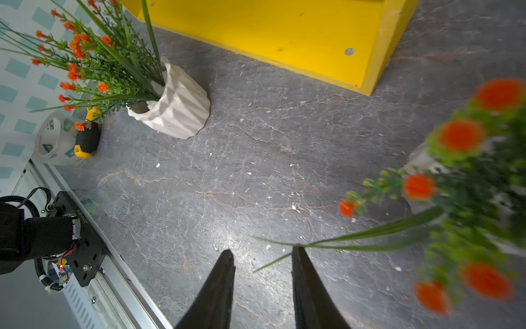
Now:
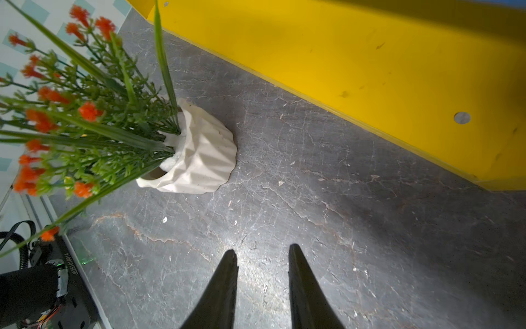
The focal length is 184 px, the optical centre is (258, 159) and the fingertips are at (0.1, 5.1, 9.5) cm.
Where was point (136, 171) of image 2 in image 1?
[132, 94]
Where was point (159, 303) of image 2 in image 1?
[156, 225]
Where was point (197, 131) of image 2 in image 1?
[175, 78]
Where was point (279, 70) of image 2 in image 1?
[238, 38]
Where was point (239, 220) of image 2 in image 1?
[213, 151]
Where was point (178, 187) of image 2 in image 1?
[164, 122]
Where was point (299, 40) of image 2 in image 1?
[251, 17]
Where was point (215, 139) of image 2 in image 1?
[190, 87]
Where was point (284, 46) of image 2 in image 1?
[240, 23]
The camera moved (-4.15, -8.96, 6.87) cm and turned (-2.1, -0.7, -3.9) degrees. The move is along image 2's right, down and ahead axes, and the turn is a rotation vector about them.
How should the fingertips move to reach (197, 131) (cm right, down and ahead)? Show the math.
Match in image 1: (175, 78)
Lens distortion: small, but non-square pixels can throw off triangulation
Depth ≈ 16.8 cm
Right of the camera ≈ -5.6 cm
Down from the camera ≈ -2.4 cm
Offset = (right, down, depth) - fingertips = (-5.6, -2.4, 16.8) - (0.1, 5.1, 9.5) = (-5.7, -7.5, 7.3) cm
If I closed now, would that point be between the fingertips? no
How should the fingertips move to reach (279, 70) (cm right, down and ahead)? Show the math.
Match in image 1: (238, 38)
Lens distortion: small, but non-square pixels can throw off triangulation
Depth ≈ 21.7 cm
Right of the camera ≈ 2.5 cm
Down from the camera ≈ -9.7 cm
Offset = (right, down, depth) - fingertips = (2.5, -9.7, 21.7) - (0.1, 5.1, 9.5) = (2.4, -14.8, 12.2) cm
If I closed now, would that point be between the fingertips? no
